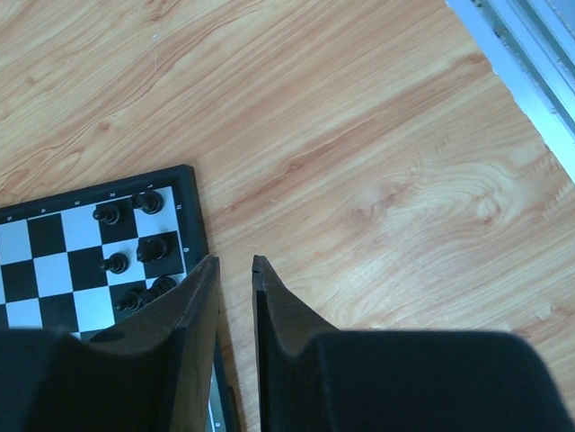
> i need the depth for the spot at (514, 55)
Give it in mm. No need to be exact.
290 mm.
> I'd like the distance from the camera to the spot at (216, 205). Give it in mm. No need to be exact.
291 mm.
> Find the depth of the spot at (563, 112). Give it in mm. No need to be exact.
286 mm.
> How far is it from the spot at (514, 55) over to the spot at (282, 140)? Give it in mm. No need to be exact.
176 mm.
